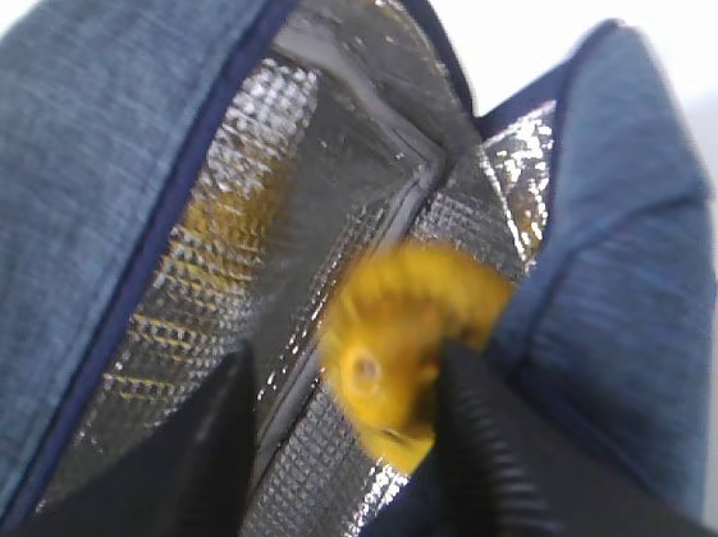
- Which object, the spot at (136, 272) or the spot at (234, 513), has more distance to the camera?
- The spot at (136, 272)
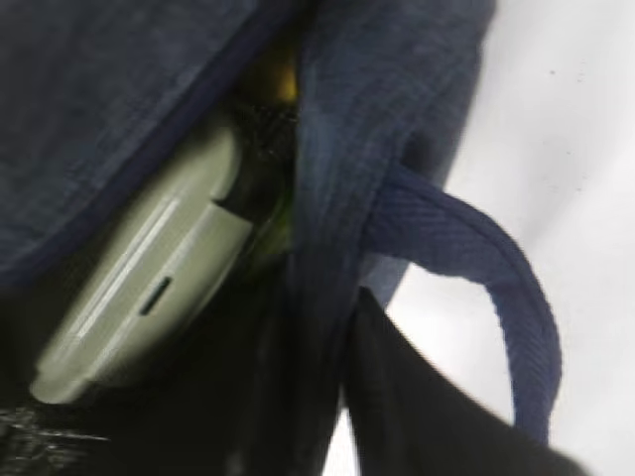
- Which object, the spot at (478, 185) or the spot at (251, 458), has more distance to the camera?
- The spot at (478, 185)
